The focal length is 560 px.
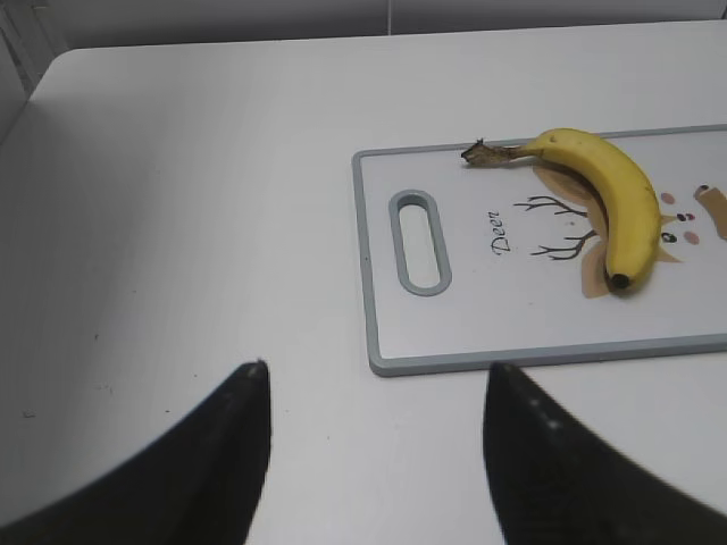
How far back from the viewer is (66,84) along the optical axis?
0.608m

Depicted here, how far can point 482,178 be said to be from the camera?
489mm

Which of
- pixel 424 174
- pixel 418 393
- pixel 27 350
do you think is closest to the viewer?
pixel 418 393

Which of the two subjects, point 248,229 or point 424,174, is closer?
point 248,229

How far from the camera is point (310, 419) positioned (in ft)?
1.166

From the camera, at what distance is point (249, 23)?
678 mm

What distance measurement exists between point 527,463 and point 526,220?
1.253 ft

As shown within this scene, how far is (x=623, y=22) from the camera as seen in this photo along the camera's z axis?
687 millimetres

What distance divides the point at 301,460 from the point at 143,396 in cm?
11.5

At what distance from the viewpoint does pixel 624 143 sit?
1.695ft

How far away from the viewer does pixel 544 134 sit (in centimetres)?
48.9

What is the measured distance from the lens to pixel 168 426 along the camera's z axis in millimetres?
355

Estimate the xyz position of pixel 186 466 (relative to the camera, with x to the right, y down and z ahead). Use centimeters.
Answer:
(-2.5, 2.9, 7.7)

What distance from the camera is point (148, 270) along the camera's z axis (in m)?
0.438

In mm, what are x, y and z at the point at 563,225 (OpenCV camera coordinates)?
(159, -24, 453)

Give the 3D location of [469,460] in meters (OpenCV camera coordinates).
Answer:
(0.061, 0.123, 0.337)

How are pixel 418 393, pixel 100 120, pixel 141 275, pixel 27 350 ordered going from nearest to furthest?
pixel 418 393 < pixel 27 350 < pixel 141 275 < pixel 100 120

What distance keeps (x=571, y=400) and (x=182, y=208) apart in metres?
0.342

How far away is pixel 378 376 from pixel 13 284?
292 millimetres

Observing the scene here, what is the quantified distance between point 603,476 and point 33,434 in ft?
1.240

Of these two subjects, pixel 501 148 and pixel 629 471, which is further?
pixel 501 148

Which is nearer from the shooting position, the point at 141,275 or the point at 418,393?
the point at 418,393

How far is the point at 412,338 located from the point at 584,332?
11.9cm
